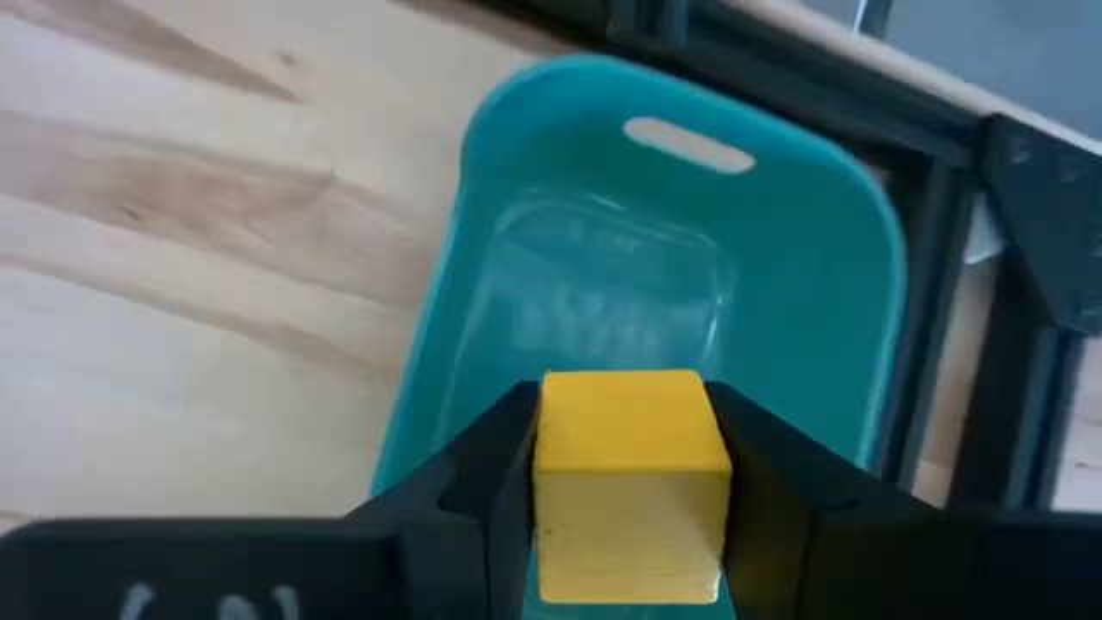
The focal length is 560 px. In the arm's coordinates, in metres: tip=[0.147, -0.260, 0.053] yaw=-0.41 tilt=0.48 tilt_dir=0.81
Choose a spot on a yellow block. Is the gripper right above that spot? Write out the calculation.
Yellow block: at (629, 452)
Spot straight below the gripper: (613, 410)
Error right in the picture: about -0.005 m (measured in the arm's xy plane; from this camera angle, the point appears right of the landing spot)
Error up in the picture: about -0.004 m
Picture right, in the arm's axes = (cos(yaw), sin(yaw)) = (cos(-0.41), sin(-0.41)) = (0.917, -0.399)
Picture up, in the arm's axes = (-sin(yaw), cos(yaw)) = (0.399, 0.917)
Move = error right * picture right + error up * picture up = -0.005 * (0.917, -0.399) + (-0.004) * (0.399, 0.917) = (-0.006, -0.002) m
New position = tip + move = (0.147, -0.260) + (-0.006, -0.002) = (0.141, -0.262) m
Length of the move = sqrt((-0.006)^2 + (-0.002)^2) = 0.006 m
Lined up (within 0.02 m)? 0.006 < 0.02, so yes
